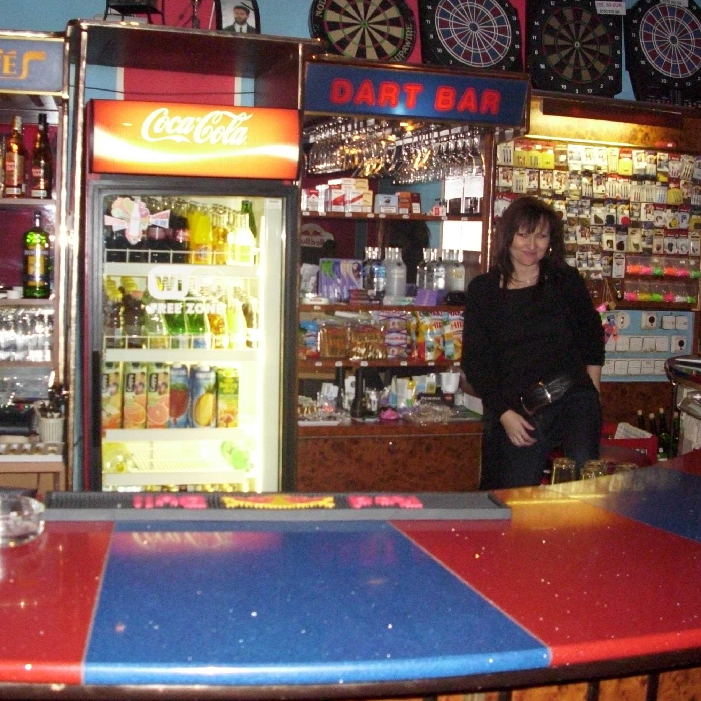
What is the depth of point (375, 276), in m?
3.758
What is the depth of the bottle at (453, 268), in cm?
388.0
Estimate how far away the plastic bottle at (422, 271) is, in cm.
410.3
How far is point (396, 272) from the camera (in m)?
3.970
